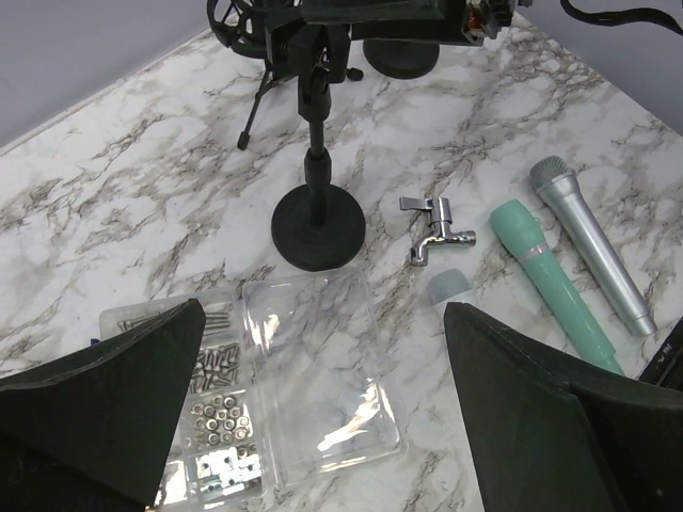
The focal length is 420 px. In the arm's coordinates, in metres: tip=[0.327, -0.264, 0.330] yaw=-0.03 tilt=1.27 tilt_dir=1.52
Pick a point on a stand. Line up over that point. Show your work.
Stand: at (317, 219)
Going straight down, the gripper lands at: (313, 392)
Error right in the image ≈ -0.001 m
Error up in the image ≈ 0.181 m
Image right, in the arm's axes = (cos(yaw), sin(yaw)) = (cos(-0.03), sin(-0.03)) = (1.000, -0.030)
Image up, in the arm's axes = (-sin(yaw), cos(yaw)) = (0.030, 1.000)
Move = error right × image right + error up × image up = -0.001 × (1.000, -0.030) + 0.181 × (0.030, 1.000) = (0.004, 0.181) m
New position = tip + move = (0.327, -0.264) + (0.004, 0.181) = (0.331, -0.083) m
Distance to move = √(0.004² + 0.181²) = 0.181 m
Lined up to begin with (within 0.02 m)? 0.181 ≥ 0.02, so no
